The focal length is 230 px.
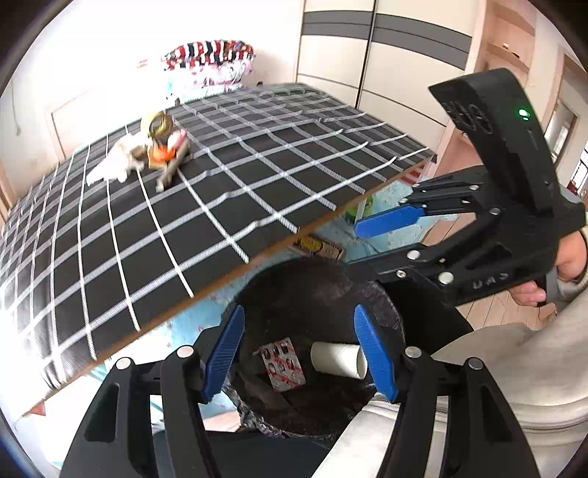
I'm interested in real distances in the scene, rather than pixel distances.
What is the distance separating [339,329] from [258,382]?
160mm

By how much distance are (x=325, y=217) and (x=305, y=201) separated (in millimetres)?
26

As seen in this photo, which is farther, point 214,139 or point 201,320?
point 201,320

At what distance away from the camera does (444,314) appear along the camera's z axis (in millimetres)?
359

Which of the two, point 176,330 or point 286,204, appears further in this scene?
point 176,330

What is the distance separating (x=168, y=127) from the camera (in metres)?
0.287

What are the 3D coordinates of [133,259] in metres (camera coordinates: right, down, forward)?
(-0.142, 0.007, 0.155)

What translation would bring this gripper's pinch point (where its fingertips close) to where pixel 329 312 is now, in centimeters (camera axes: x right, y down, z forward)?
(4.9, 6.4, 22.6)

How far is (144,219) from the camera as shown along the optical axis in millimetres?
184

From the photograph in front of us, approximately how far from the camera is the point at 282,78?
1.871m

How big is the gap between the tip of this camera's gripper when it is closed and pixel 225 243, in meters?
0.085

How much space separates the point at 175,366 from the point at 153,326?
90mm

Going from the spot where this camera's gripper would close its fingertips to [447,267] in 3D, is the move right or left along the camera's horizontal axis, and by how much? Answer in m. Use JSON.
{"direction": "right", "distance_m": 0.078}

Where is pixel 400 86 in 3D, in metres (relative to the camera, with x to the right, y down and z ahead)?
(0.792, -1.294, 1.289)

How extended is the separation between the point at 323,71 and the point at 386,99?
2.408ft

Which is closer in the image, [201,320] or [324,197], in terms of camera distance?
[324,197]

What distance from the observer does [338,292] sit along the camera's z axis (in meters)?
0.330

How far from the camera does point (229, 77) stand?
3.966 ft

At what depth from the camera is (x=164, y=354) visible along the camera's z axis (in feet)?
1.096

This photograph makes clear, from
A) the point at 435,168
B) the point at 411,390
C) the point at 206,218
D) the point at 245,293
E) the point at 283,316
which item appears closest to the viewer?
the point at 411,390

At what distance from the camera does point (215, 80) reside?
3.816ft

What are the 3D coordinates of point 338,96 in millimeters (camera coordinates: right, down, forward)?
(367, -1469, 1749)

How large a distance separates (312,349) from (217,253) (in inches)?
11.01

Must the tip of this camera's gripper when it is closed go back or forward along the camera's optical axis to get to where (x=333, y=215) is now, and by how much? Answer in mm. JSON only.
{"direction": "forward", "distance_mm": 84}

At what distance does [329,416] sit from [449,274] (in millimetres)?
261

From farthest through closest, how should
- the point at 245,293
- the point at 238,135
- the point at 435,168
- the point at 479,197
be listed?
the point at 435,168, the point at 238,135, the point at 245,293, the point at 479,197

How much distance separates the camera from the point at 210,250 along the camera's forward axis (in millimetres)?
169
